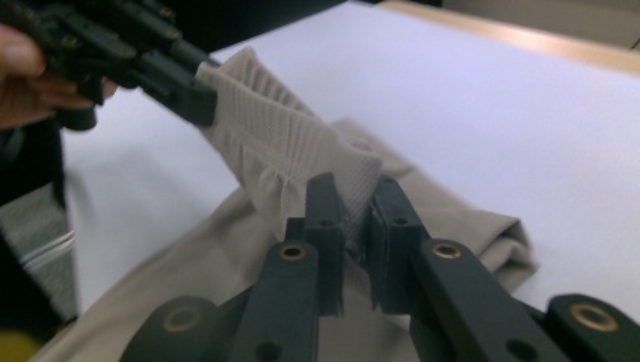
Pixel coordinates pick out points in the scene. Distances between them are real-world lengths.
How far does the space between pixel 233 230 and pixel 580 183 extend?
251 mm

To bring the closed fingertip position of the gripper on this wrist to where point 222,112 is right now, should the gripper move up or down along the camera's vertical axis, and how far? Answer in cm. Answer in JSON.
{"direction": "up", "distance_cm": 4.0}

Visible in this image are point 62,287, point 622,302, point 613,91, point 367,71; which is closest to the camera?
point 622,302

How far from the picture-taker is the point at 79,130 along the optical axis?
240 millimetres

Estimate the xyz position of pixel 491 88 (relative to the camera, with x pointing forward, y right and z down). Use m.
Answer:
(0.333, 0.175, -0.094)

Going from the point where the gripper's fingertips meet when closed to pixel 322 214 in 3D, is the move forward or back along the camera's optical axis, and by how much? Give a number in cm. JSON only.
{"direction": "back", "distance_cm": 3.1}

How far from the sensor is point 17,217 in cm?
133.3

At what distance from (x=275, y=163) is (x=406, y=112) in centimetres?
22.2

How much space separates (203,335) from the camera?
0.165 ft

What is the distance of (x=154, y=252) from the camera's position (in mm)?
236

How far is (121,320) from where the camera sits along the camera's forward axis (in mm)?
199

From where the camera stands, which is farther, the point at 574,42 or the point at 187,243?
the point at 574,42

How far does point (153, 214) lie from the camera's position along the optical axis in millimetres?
264

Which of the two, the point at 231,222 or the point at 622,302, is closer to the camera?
the point at 622,302

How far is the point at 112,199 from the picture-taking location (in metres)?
0.28

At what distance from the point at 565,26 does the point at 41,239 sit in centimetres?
214.2

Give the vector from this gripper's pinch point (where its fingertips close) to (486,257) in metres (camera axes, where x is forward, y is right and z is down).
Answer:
(0.083, 0.091, 0.039)

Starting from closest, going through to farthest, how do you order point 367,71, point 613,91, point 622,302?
point 622,302
point 613,91
point 367,71

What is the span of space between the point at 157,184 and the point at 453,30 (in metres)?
0.42

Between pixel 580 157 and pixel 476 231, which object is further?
pixel 580 157

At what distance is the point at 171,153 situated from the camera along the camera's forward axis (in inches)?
12.68

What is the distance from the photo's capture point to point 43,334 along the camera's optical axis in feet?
1.41

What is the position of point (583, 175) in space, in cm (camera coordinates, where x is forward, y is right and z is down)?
(23.5, 19.1, -0.3)

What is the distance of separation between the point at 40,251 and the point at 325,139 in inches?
59.45

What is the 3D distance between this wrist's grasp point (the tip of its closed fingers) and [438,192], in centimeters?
14.8

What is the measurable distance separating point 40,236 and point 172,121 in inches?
50.89

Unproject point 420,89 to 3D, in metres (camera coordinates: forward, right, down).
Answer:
(0.349, 0.107, -0.097)
